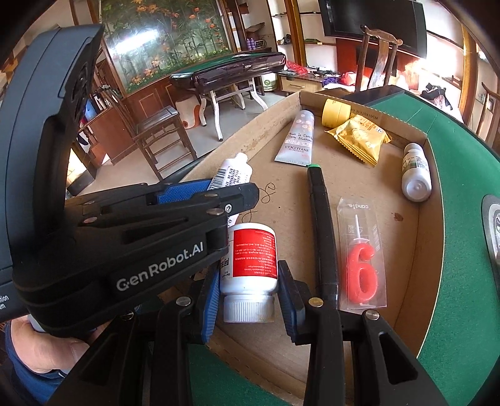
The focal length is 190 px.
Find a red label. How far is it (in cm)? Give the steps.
Pixel: (254, 247)
Edge pixels: (233, 253), (276, 253)
Apparent size = 276 - 233 = 43 px
Actual size: about 2.4 cm
Distance = focal length * actual size / apparent size = 190 * 2.4 / 43 = 10.6 cm
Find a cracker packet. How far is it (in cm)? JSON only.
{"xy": [358, 134], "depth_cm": 16.8}
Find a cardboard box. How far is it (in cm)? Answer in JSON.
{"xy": [261, 351], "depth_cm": 10.0}
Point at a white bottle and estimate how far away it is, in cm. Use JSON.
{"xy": [235, 171], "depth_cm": 13.8}
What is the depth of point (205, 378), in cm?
9.5
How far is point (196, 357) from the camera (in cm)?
10.6
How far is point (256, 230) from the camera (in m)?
0.11
